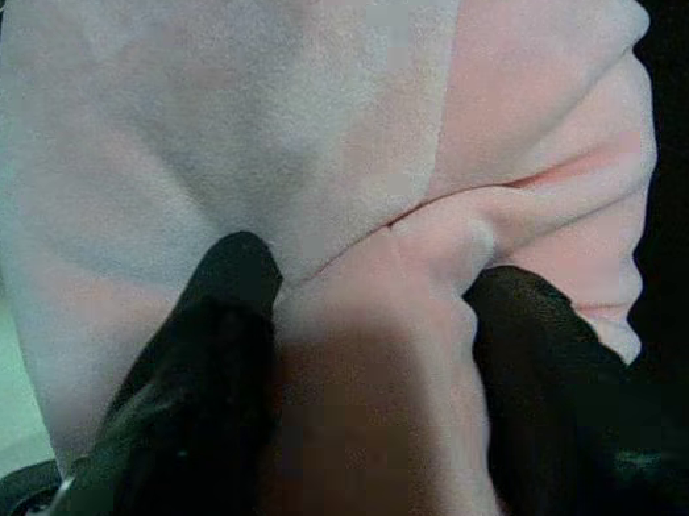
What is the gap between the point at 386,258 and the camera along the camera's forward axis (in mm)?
82

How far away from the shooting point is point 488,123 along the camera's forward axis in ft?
0.291

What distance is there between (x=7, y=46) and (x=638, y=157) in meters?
0.122

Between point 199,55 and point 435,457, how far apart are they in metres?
0.066

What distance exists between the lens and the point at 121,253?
0.098 meters

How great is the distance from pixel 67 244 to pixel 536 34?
9.3 centimetres

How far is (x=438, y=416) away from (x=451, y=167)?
4.0 cm

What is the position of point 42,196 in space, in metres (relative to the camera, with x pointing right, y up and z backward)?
(-0.057, 0.011, -0.097)

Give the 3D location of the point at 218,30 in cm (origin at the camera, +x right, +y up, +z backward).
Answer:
(-1.9, 3.4, -7.8)

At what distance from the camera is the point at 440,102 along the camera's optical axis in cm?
8.5

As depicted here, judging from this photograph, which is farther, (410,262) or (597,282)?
(597,282)

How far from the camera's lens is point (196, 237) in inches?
3.75

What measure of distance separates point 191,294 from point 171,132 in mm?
28

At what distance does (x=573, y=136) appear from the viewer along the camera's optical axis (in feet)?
0.327

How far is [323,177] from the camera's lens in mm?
83

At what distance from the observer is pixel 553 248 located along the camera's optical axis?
0.104m

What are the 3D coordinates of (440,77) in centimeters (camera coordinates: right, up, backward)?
(1.5, 2.9, -8.4)

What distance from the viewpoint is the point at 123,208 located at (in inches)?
3.74

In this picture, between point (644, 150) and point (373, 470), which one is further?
point (644, 150)

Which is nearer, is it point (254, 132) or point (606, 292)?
point (254, 132)

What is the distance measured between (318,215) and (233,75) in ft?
0.083
